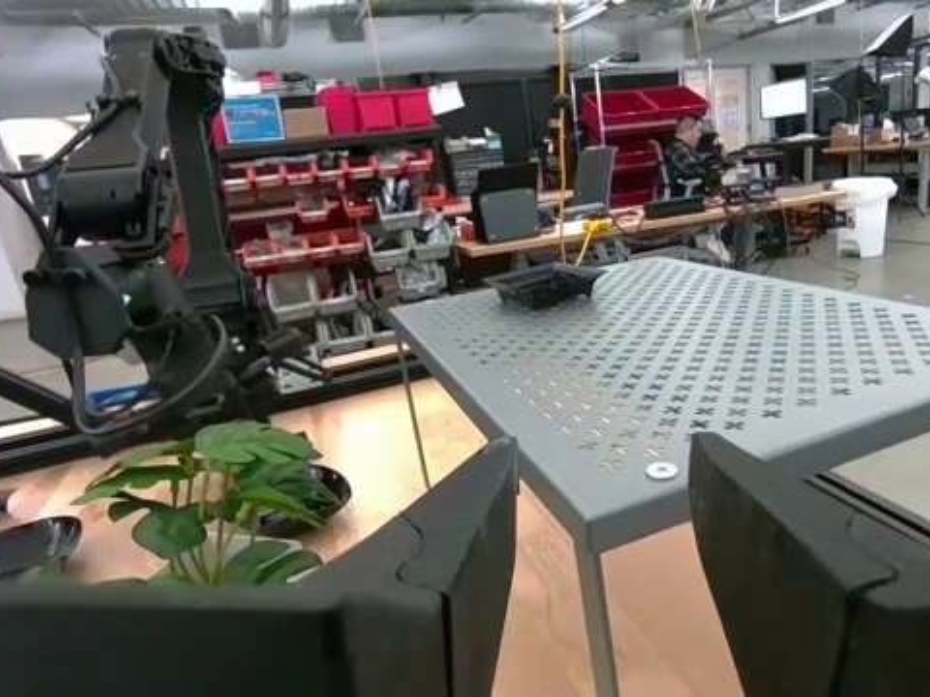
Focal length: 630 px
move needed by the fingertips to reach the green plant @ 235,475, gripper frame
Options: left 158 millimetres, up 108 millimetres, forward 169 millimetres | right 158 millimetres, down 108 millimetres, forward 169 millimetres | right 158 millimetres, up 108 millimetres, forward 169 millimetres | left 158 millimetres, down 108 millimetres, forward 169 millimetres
left 158 millimetres, down 108 millimetres, forward 169 millimetres
